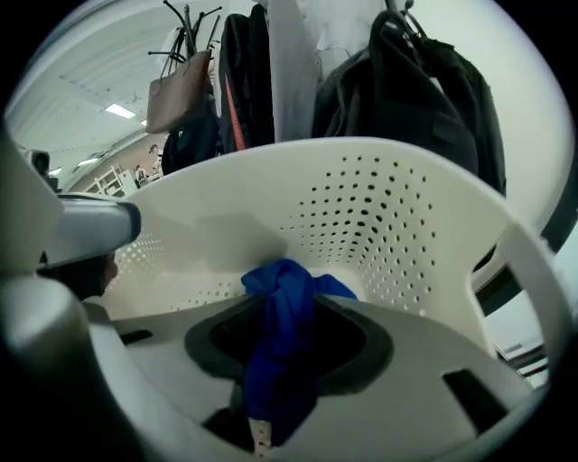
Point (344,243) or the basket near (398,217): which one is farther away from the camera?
point (344,243)
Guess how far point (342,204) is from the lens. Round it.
about 4 inches
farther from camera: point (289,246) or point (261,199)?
point (289,246)
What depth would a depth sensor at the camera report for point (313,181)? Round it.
about 4 inches
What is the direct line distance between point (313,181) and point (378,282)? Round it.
about 4 inches
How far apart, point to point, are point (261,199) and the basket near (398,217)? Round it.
about 4 inches
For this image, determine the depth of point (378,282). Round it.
about 4 inches
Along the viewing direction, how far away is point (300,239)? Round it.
about 5 inches
